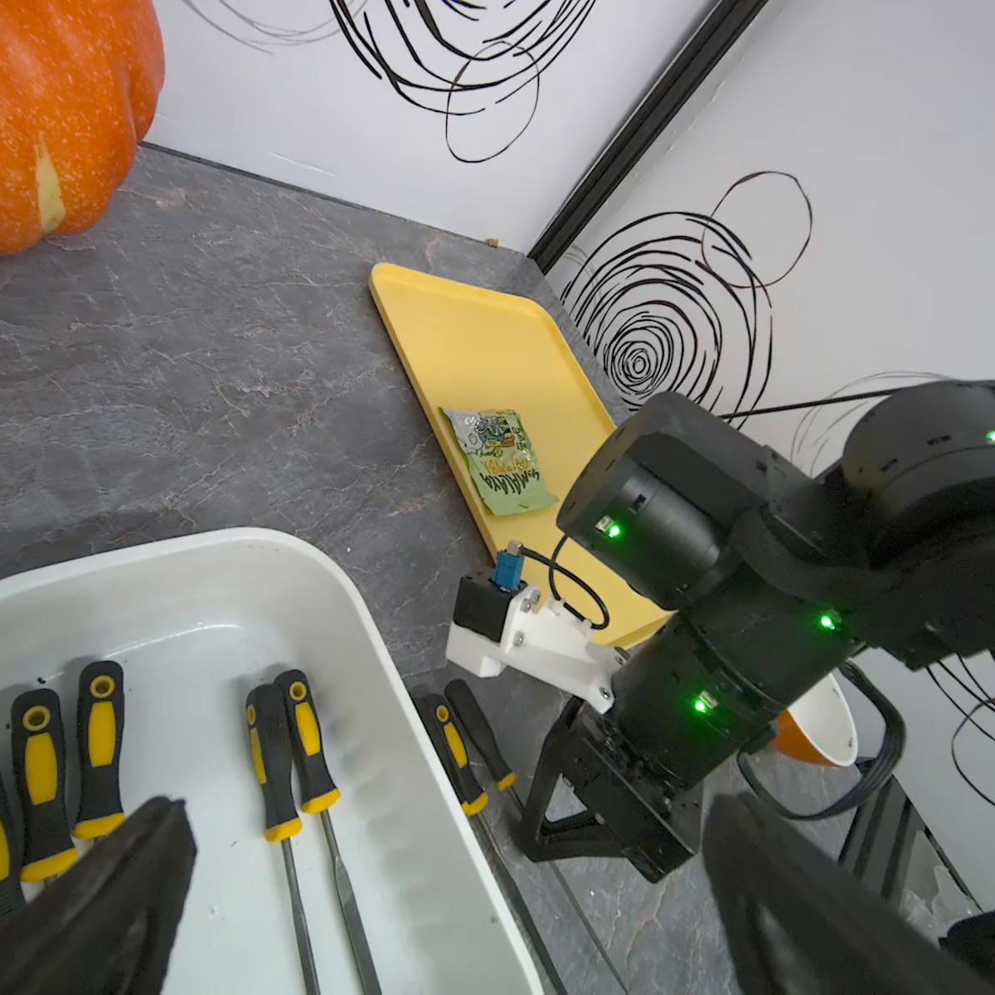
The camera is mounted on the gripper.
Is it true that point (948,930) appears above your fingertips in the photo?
no
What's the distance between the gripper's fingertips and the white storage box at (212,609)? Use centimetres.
~21 centimetres
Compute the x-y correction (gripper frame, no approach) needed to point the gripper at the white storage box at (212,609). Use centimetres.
left: 11 centimetres; down: 8 centimetres
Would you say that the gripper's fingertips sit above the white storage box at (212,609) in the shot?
no
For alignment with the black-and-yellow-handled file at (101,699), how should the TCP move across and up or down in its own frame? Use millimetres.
left: 137 millimetres; down: 76 millimetres
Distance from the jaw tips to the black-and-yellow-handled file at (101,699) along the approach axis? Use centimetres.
~10 centimetres
